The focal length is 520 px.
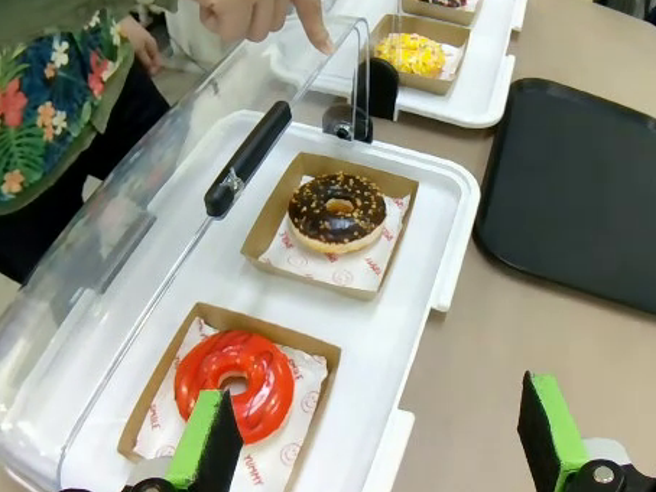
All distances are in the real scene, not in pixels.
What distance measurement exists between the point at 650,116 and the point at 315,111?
492mm

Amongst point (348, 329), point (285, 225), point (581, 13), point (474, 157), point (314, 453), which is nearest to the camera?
point (314, 453)

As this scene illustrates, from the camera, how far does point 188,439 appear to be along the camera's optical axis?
122mm

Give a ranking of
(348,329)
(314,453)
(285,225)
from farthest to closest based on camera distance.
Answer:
(285,225) > (348,329) > (314,453)

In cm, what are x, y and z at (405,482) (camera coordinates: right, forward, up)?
(5.8, 36.9, -18.1)

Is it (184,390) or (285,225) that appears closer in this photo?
(184,390)

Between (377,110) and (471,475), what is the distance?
0.427 meters

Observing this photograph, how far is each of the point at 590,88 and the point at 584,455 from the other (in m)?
0.727

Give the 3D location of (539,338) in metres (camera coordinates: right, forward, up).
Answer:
(0.191, 0.443, -0.084)

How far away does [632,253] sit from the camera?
0.499 m

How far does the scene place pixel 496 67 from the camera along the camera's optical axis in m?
0.692

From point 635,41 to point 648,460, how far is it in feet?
2.503

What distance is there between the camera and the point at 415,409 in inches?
15.99

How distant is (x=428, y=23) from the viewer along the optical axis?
72.2 cm

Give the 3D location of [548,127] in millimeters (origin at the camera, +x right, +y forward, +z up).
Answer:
(283, 621, 152)

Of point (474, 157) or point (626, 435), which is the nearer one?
point (626, 435)

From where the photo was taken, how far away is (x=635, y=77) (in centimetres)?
71.6

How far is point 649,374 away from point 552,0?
0.758m

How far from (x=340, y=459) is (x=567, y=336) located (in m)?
0.235

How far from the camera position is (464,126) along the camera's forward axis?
1.955ft

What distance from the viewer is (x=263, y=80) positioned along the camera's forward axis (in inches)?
14.49

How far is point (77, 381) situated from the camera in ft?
0.771
